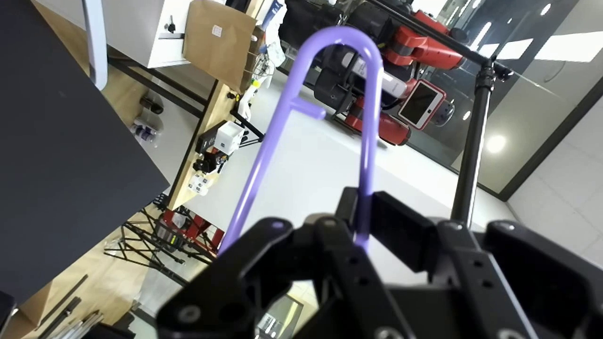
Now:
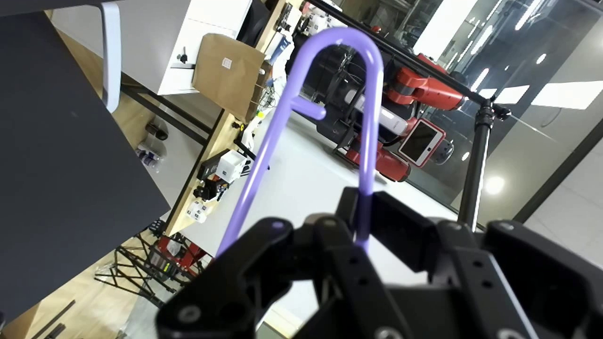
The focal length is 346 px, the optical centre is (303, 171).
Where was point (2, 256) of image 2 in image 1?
[5, 242]
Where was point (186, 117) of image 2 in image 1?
[180, 89]
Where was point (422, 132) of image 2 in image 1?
[422, 92]
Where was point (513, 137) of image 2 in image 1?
[515, 95]
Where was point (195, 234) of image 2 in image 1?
[198, 206]
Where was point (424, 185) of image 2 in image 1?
[425, 147]
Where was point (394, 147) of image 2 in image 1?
[393, 110]
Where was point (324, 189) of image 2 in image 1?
[324, 156]
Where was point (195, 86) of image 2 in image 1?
[186, 57]
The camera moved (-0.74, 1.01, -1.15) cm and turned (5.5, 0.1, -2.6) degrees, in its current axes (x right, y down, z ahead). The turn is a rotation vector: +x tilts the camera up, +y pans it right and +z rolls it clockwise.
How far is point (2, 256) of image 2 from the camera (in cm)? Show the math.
Same point in image 1: (5, 242)
Lens distortion: small
Corrected for the turn = (5, 242) rotated by (-5.5, -0.1, 2.6) degrees = (-7, 263)
Disparity in x = -7 - 2 = -9 px, too small to triangulate
Depth by eye ≈ 64.6 cm
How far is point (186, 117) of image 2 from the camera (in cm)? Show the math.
Same point in image 1: (180, 89)
Lens distortion: small
Corrected for the turn = (180, 89) rotated by (-5.5, -0.1, 2.6) degrees = (185, 118)
Disparity in x = 185 - 186 = -1 px, too small to triangulate
Depth by eye ≈ 203.3 cm
